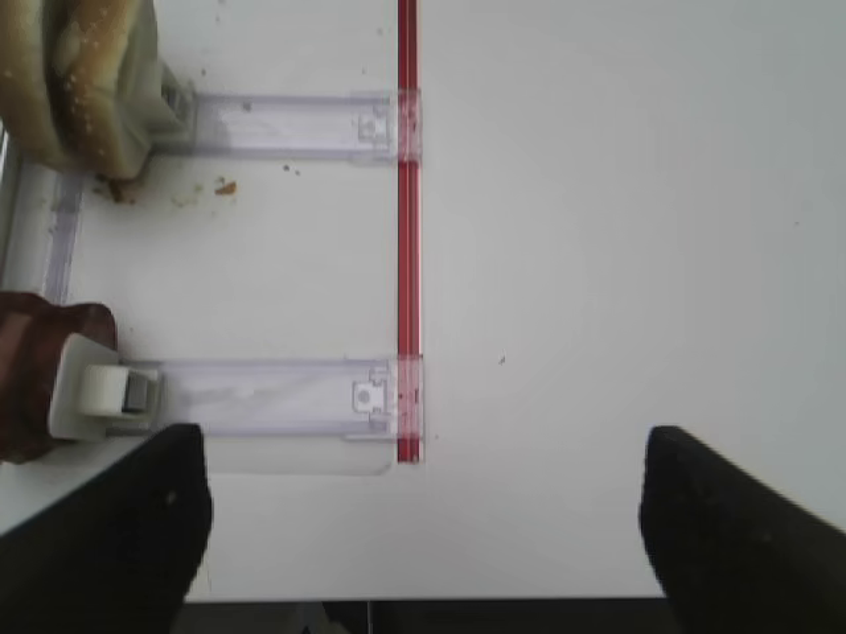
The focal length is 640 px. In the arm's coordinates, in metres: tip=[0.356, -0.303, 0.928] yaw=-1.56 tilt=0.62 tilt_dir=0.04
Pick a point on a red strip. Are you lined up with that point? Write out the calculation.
Red strip: at (410, 171)
Spot straight below the gripper: (429, 462)
Error right in the image ~ -0.010 m
Error up in the image ~ 0.143 m
Image right, in the arm's axes = (cos(yaw), sin(yaw)) = (cos(-1.56), sin(-1.56)) = (0.011, -1.000)
Image up, in the arm's axes = (-sin(yaw), cos(yaw)) = (1.000, 0.011)
Move = error right * image right + error up * image up = -0.010 * (0.011, -1.000) + 0.143 * (1.000, 0.011) = (0.143, 0.012) m
Goal = tip + move = (0.356, -0.303) + (0.143, 0.012) = (0.499, -0.291) m
Length of the move = sqrt(0.143**2 + 0.012**2) = 0.144 m
Lined up (within 0.02 m)? 0.144 >= 0.02, so no
